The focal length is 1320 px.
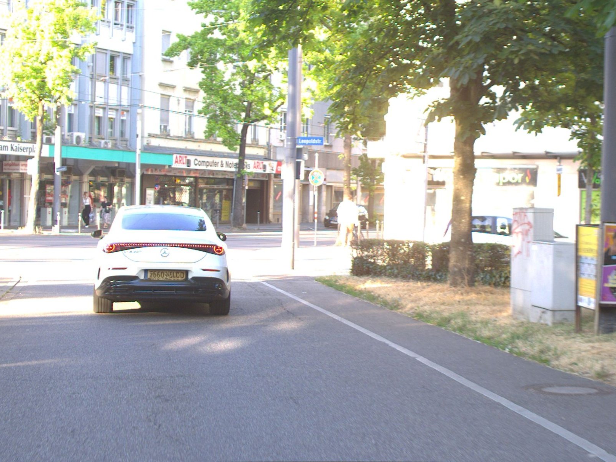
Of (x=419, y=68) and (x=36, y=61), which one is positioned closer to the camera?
(x=419, y=68)

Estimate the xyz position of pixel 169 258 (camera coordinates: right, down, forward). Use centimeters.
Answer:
(-173, 34, 1648)

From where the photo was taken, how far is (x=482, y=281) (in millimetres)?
20478

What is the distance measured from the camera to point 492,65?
63.0 ft

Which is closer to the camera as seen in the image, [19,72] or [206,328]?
[206,328]

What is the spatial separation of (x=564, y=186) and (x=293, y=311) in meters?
24.8

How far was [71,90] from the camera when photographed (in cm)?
5710

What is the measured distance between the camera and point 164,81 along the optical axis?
73.0 m

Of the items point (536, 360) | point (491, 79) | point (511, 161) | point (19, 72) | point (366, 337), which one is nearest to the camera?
point (536, 360)

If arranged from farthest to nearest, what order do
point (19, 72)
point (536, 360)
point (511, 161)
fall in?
point (19, 72) > point (511, 161) > point (536, 360)

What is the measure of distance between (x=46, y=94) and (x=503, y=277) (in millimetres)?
37329

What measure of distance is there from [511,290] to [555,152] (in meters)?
20.8

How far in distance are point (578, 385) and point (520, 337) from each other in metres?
3.28

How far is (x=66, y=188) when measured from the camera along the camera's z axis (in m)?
66.2

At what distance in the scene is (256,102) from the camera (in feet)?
241

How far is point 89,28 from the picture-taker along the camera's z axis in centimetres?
5739

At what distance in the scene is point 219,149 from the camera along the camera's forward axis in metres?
78.3

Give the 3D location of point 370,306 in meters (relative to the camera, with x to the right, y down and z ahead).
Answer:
(0.92, 1.11, 19.49)

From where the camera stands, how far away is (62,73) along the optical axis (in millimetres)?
56701

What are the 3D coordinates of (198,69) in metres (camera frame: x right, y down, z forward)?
(-6.29, -9.27, 76.03)

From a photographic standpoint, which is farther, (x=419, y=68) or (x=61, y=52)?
(x=61, y=52)

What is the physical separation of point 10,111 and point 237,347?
169ft

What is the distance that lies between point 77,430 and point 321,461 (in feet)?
6.32
